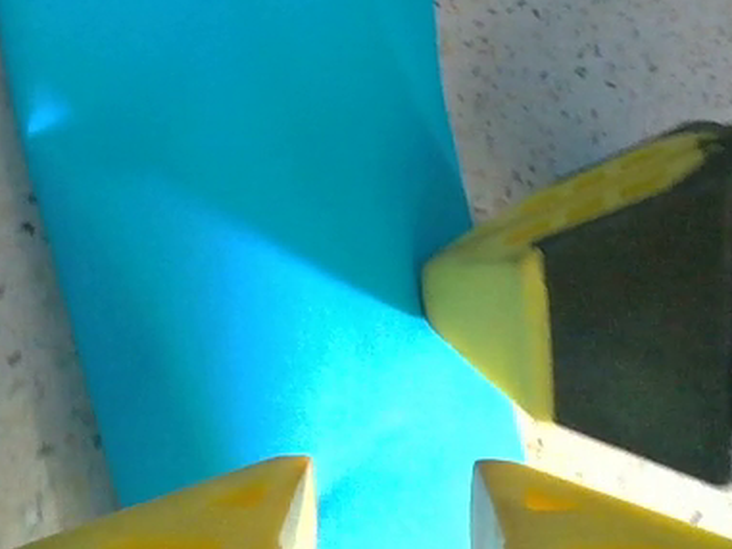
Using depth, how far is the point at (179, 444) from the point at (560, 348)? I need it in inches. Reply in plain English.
The point at (179, 444) and the point at (560, 348) are 2.8 inches apart.
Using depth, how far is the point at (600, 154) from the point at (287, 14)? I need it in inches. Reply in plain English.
The point at (600, 154) and the point at (287, 14) are 3.9 inches apart.
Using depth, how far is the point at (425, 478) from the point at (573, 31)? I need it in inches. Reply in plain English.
The point at (425, 478) and the point at (573, 31) are 4.9 inches apart.
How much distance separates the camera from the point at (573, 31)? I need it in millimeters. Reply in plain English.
In camera coordinates, the point at (573, 31) has a depth of 200 millimeters.
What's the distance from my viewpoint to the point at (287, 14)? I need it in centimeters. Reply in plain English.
The point at (287, 14) is at a depth of 15.1 centimeters.
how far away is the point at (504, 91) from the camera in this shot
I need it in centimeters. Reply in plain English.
Along the camera's viewing axis, the point at (504, 91) is 18.5 centimeters out.
